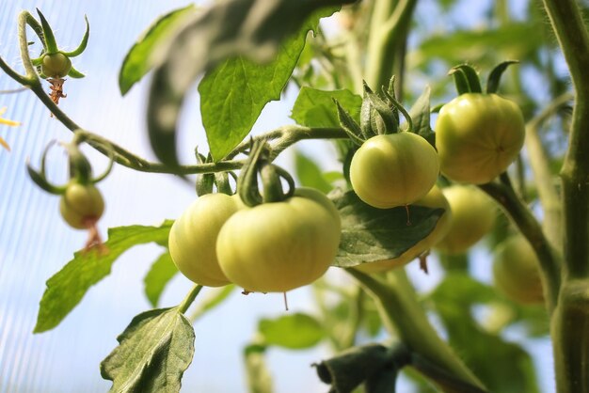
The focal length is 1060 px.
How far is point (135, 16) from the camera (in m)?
0.726
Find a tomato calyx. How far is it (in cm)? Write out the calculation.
Position in the image: (266, 177)
Opposite edges: (252, 141), (270, 202)
Span in the image = √((270 − 252)² + (202 − 141)²) = 64 px
Actual span ≈ 2.6 cm
Distance from the camera = focal length × actual span ÷ span in the image = 1060 × 2.6 ÷ 64 = 43.1 cm
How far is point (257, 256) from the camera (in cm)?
41.6
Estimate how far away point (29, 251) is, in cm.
63.2
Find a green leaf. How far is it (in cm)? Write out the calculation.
Position in the image: (246, 90)
Opposite edges: (206, 132), (328, 9)
Span in the image = √((328 − 206)² + (132 − 9)²) = 173 px
Actual span ≈ 8.1 cm
Distance from the camera = focal length × actual span ÷ span in the image = 1060 × 8.1 ÷ 173 = 49.6 cm
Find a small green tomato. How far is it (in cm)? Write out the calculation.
Position in the image: (201, 238)
Opposite edges: (191, 280), (213, 194)
Span in the image = √((213 − 191)² + (280 − 194)²) = 89 px
Actual span ≈ 3.9 cm
Distance from the camera = focal length × actual span ÷ span in the image = 1060 × 3.9 ÷ 89 = 46.4 cm
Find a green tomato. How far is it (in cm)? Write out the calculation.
Position in the image: (280, 243)
Opposite edges: (220, 265), (339, 220)
Span in the image = √((339 − 220)² + (265 − 220)²) = 127 px
Actual span ≈ 5.0 cm
Distance from the camera = focal length × actual span ÷ span in the image = 1060 × 5.0 ÷ 127 = 41.7 cm
